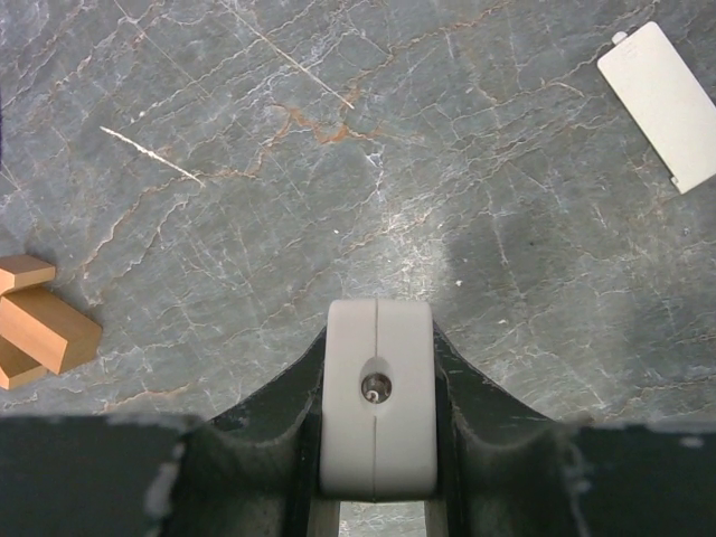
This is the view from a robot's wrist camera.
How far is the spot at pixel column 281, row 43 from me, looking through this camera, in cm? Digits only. 22.3
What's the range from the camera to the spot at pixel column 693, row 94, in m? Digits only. 0.169
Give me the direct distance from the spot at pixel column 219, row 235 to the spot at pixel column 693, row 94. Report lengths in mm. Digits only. 219
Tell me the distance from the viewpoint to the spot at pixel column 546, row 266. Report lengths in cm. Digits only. 20.2
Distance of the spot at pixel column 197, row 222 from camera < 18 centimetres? no
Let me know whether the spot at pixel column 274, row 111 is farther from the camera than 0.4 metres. no
